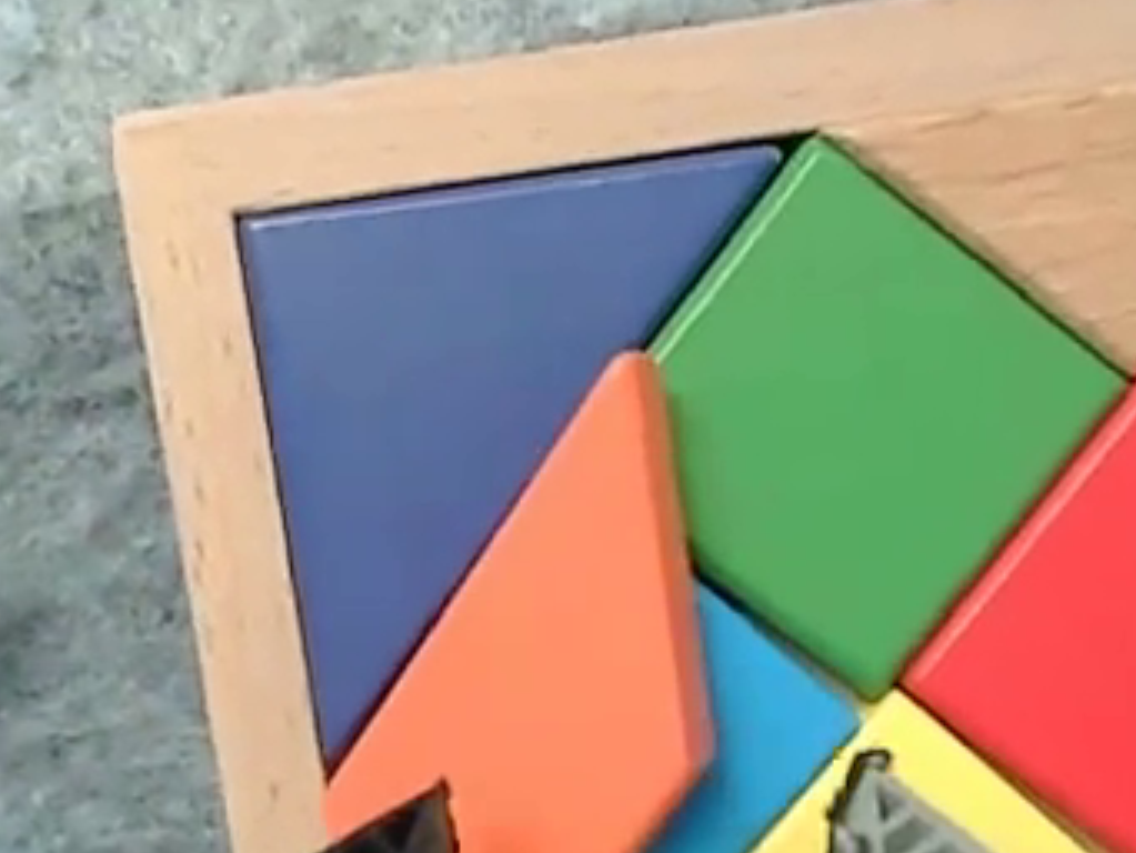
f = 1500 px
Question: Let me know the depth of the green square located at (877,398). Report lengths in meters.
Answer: 0.128

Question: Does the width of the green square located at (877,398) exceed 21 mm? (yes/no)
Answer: Yes.

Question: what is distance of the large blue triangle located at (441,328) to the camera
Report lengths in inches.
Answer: 5.1

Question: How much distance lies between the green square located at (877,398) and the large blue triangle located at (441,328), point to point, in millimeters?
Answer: 38

